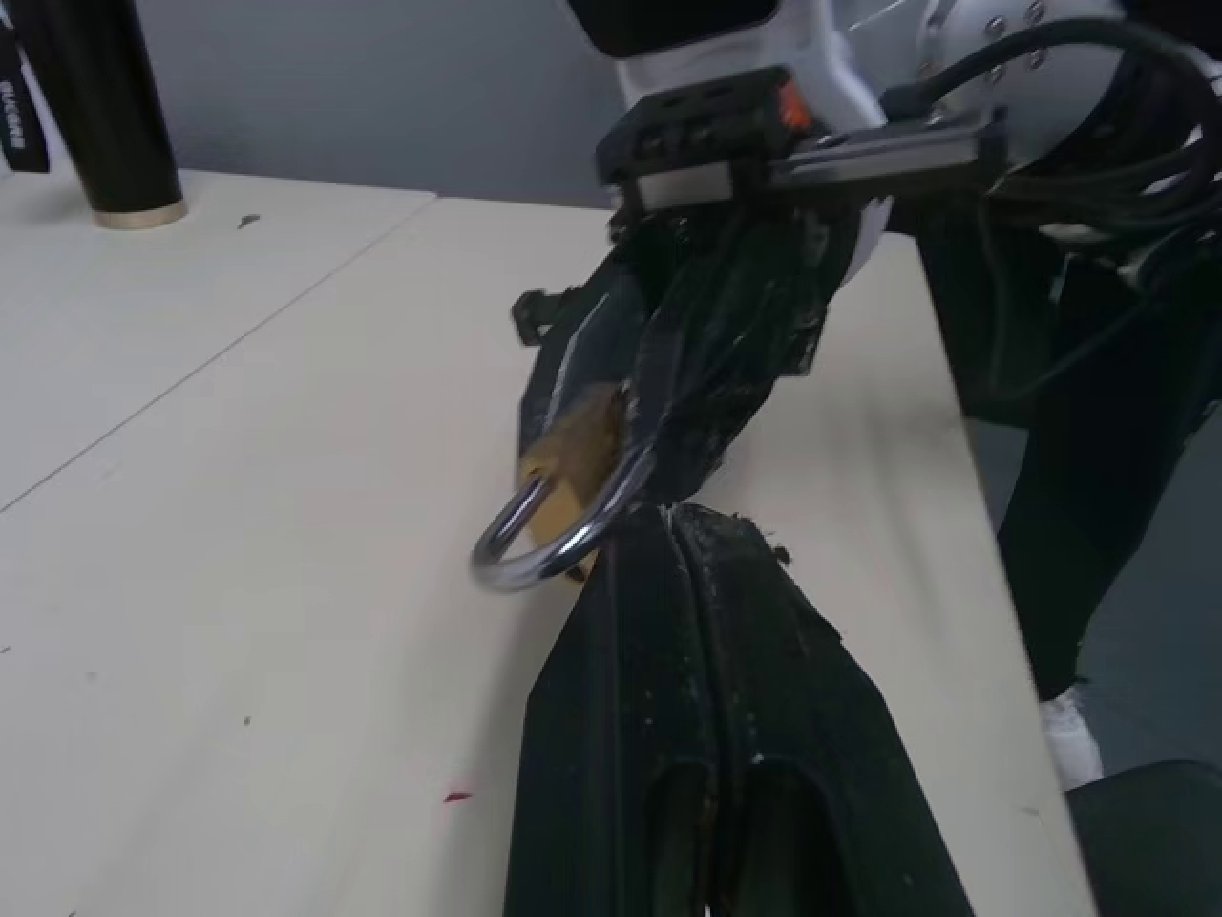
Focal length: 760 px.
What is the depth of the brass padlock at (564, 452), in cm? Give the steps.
Physical size ≈ 1.1 cm
Opposite edges: (545, 434), (600, 487)
Apparent size = √((600 − 545)² + (487 − 434)²) = 76 px
Depth = focal length × physical size ÷ apparent size = 760 × 1.1 ÷ 76 = 11.0 cm
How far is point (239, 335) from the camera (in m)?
0.397
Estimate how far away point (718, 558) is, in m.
0.078
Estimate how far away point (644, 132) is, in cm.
14.1
